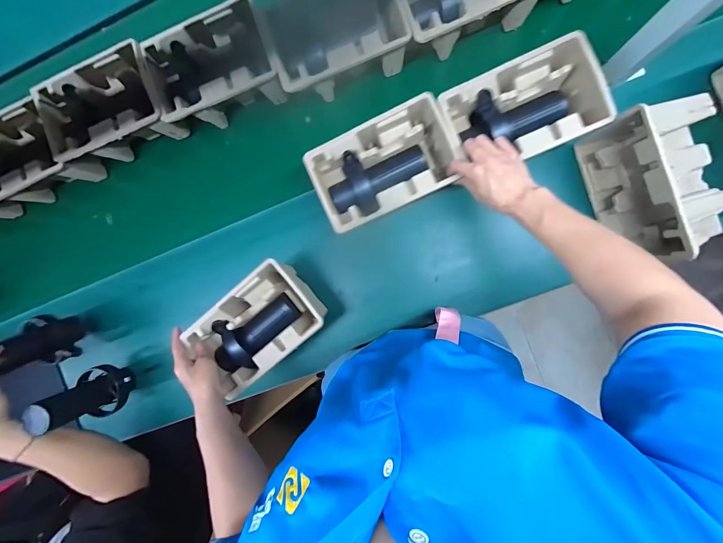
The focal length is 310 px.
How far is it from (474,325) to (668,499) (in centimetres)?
37.8

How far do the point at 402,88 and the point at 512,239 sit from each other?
14.74 inches

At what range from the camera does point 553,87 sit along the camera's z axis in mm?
500

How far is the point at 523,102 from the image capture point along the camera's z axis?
0.502 meters

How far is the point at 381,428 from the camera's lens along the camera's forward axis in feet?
0.766

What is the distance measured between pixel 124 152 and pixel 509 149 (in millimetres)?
742

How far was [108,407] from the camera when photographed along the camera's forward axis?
0.625 meters

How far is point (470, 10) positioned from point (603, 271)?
44.5 cm

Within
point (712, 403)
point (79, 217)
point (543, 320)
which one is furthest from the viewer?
point (543, 320)

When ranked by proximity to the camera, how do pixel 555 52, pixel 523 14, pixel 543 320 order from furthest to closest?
pixel 543 320
pixel 523 14
pixel 555 52

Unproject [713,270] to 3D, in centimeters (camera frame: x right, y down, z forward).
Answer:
(82.4, -0.3, 73.4)

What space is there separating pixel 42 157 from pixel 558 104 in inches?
36.67

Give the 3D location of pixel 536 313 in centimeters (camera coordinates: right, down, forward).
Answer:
(70.2, 16.8, 125.3)

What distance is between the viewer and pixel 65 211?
75.5 centimetres

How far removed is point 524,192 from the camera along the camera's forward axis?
42.3 cm

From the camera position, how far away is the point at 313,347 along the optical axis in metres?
0.655

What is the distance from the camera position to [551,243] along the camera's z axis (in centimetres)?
38.3

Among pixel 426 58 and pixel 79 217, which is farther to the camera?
pixel 79 217

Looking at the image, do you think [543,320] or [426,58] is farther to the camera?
[543,320]

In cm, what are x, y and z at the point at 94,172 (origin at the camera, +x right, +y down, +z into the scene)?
(-56.5, -20.9, 66.4)

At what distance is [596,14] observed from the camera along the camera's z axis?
0.598 m

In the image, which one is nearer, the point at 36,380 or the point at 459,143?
the point at 459,143

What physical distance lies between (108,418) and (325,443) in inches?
26.95
